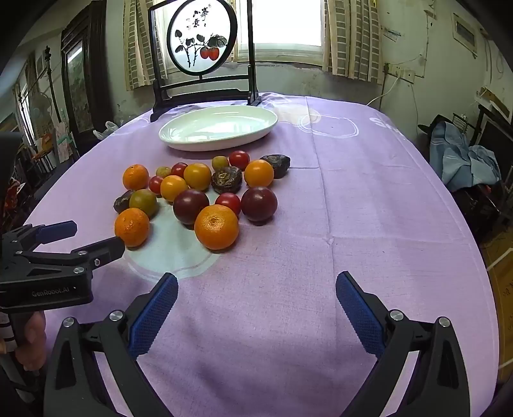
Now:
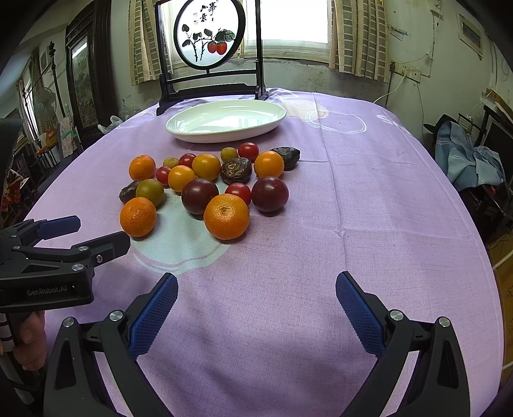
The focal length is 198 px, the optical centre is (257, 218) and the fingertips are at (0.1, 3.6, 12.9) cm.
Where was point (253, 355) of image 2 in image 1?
[242, 361]
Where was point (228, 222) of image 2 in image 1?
[218, 233]
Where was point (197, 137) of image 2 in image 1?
[189, 146]
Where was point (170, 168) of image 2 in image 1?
[162, 178]
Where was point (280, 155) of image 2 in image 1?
[269, 163]
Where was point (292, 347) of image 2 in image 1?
[280, 353]
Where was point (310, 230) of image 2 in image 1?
[299, 238]
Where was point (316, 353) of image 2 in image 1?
[304, 360]
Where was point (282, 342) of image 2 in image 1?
[270, 348]
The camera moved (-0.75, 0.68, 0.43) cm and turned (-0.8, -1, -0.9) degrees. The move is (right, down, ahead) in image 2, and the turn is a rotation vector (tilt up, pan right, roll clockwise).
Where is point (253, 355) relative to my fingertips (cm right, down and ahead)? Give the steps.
Match in image 1: (242, 361)
Lens distortion: too large to triangulate
Depth by eye ≈ 11.6 cm
Right of the camera ≈ -0.3 cm
Down from the camera ≈ 9.8 cm
From the fingertips = (right, down, depth) - fingertips = (-0.3, 9.8, 11.6) - (0.1, 3.6, 12.9) = (-0.4, 6.2, -1.3) cm
If I closed now, would that point be between the fingertips? no
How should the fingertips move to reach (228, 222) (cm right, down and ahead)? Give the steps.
Match in image 1: (218, 233)
Lens distortion: small
With the camera's turn undone = (218, 233) rotated by (0.8, 1, 0.9) degrees = (221, 230)
Disparity in y = 230 - 222 = 8 px, too small to triangulate
Depth by eye ≈ 17.2 cm
Right of the camera = (x - centre x) · depth / focal length = (228 - 257) · 17.2 / 198 = -2.5 cm
Down from the camera = (y - centre y) · depth / focal length = (222 - 218) · 17.2 / 198 = 0.3 cm
From the fingertips = (right, down, depth) - fingertips = (-2.5, 0.3, 17.2) - (0.1, 3.6, 12.9) = (-2.6, -3.3, 4.3) cm
If I closed now, would that point be between the fingertips? no
